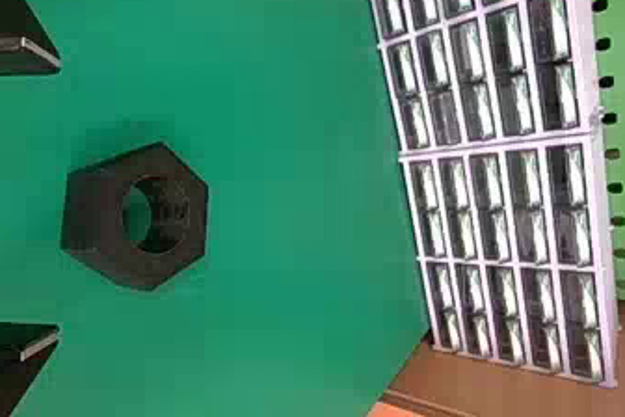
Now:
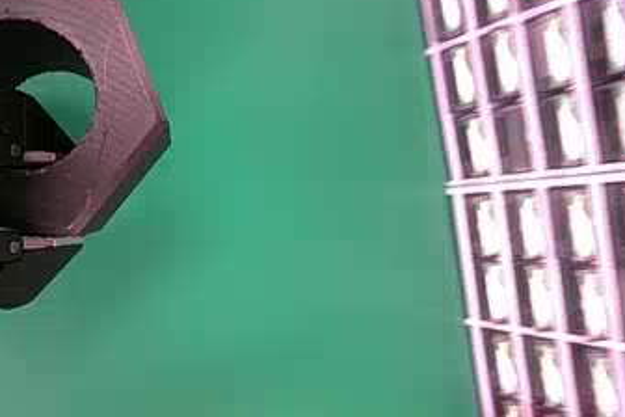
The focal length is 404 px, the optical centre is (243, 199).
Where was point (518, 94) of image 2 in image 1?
[447, 81]
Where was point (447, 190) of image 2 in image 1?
[398, 159]
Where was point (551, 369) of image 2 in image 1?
[475, 286]
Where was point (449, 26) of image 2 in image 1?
[394, 27]
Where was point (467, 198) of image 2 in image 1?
[413, 164]
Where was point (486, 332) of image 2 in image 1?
[431, 265]
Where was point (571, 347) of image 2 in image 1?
[488, 269]
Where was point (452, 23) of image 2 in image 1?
[396, 25]
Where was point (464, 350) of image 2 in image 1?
[416, 280]
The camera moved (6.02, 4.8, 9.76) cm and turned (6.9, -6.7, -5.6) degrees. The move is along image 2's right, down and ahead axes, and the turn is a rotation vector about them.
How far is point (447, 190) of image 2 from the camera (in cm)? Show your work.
Match in image 1: (398, 159)
Lens distortion: small
Without the rotation = (398, 159) rotated by (-6.9, 6.7, 5.6) degrees = (455, 225)
Disparity in y = 225 − 190 = 35 px
Pixels from centre = 225 − 199 = 26 px
Depth = (focal length × move down − pixels from centre × move ahead) ÷ disparity = (404 × 4.8 − 26 × 9.76) ÷ 35 = (1939.2 − 253.76) ÷ 35 = 1685.44 ÷ 35 = 48.2 cm
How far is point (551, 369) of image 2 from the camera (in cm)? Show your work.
Match in image 1: (475, 286)
Lens distortion: small
Without the rotation = (475, 286) rotated by (-6.9, 6.7, 5.6) degrees = (540, 376)
Disparity in x = 540 − 551 = -11 px
Pixels from centre = 540 − 243 = 297 px
Depth = (focal length × move right − pixels from centre × move ahead) ÷ disparity = (404 × 6.02 − 297 × 9.76) ÷ (-11) = (2432.08 − 2898.72) ÷ (-11) = -466.64 ÷ (-11) = 42.4 cm
